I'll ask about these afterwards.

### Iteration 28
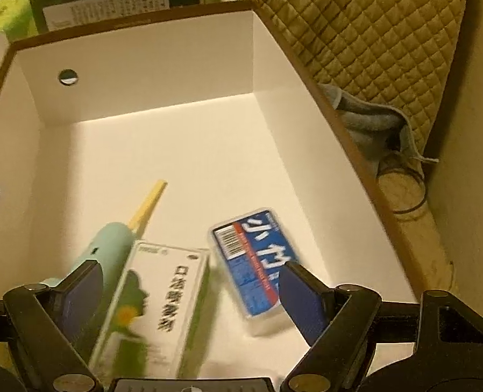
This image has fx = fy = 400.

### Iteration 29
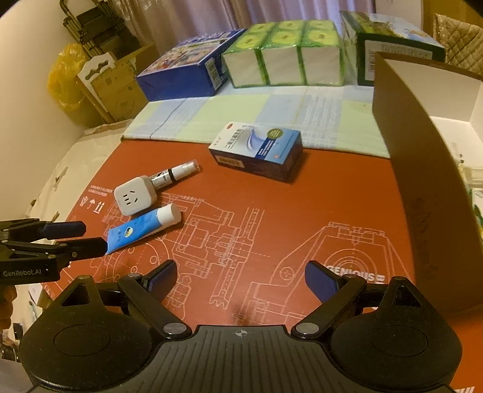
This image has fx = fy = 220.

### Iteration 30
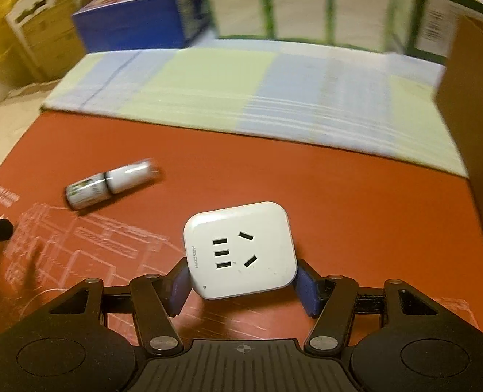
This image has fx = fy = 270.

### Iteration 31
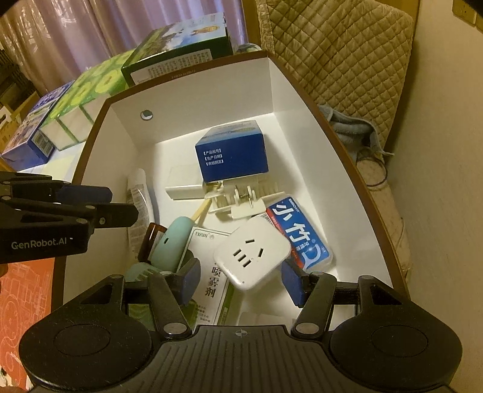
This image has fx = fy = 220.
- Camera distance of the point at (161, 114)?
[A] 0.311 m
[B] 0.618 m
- [A]
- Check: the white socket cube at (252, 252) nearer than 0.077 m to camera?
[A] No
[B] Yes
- [A]
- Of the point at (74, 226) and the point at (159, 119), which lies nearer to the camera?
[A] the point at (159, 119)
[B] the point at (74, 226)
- [B]
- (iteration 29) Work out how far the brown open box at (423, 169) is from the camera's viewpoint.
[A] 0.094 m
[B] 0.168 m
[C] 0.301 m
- [B]
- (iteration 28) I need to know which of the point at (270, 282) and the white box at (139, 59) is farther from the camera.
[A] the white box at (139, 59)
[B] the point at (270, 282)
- [A]
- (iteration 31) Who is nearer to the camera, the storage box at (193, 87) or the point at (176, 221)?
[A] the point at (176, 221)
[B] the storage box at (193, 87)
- [A]
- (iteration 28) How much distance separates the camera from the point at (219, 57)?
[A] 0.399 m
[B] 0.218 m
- [A]
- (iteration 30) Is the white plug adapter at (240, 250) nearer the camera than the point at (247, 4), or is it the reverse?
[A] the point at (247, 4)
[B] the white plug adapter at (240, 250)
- [B]
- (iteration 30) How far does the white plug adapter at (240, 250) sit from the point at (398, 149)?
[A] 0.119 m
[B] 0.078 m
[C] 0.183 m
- [C]
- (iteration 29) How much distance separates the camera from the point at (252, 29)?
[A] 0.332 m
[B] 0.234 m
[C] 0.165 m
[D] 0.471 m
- [D]
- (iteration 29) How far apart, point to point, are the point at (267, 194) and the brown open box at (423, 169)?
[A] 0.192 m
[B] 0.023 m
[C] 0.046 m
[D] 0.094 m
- [A]
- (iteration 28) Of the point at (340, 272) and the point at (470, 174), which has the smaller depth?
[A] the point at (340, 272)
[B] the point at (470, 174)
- [A]
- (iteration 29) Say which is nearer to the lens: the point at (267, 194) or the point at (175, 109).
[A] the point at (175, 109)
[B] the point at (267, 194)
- [B]
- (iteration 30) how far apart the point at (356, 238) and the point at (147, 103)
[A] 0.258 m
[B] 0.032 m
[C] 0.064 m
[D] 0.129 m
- [A]
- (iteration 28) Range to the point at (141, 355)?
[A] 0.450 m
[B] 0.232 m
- [B]
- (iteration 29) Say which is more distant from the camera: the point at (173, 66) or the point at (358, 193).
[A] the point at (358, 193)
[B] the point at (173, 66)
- [B]
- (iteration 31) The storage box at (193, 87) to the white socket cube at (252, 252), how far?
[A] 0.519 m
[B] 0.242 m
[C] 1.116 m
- [B]
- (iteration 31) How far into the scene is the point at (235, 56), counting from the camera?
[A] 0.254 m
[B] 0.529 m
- [A]
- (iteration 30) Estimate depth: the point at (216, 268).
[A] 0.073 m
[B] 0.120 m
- [B]
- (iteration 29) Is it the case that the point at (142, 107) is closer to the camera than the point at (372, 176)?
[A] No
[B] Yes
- [A]
